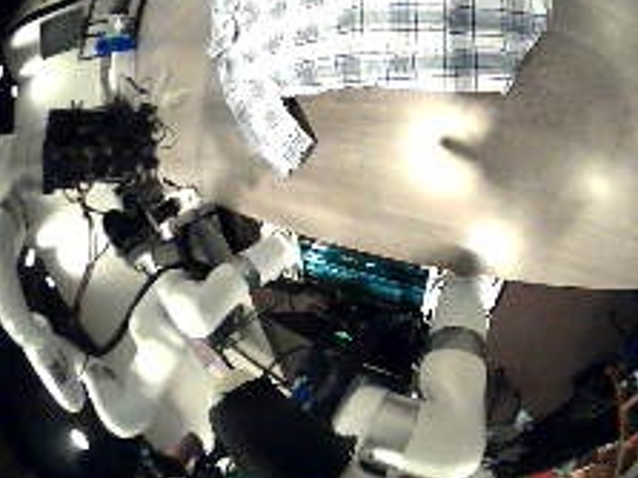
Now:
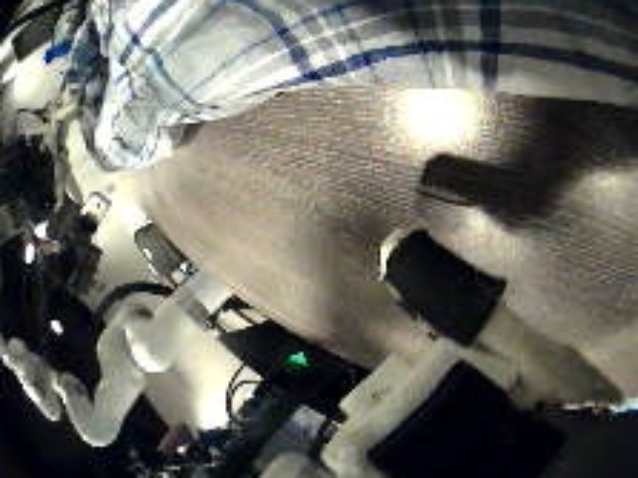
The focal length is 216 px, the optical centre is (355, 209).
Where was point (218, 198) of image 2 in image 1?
[358, 119]
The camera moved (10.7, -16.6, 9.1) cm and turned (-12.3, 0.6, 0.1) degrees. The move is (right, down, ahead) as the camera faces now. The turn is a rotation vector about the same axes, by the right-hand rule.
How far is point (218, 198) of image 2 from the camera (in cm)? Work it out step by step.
Match in image 1: (358, 119)
Lens distortion: too large to triangulate
Estimated depth ≈ 15.1 cm
